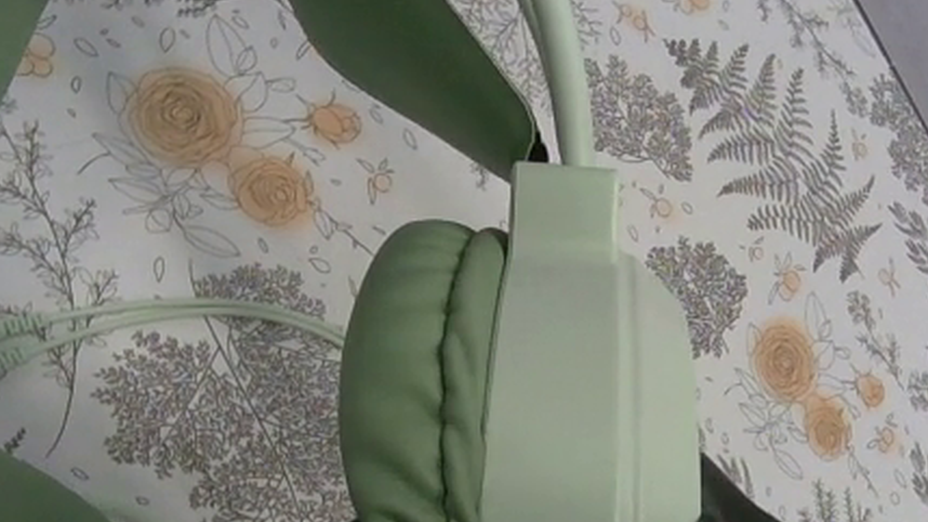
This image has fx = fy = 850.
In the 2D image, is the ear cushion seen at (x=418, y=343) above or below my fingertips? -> Above
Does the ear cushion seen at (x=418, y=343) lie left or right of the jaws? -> left
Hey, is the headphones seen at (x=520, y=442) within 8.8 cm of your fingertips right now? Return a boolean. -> True
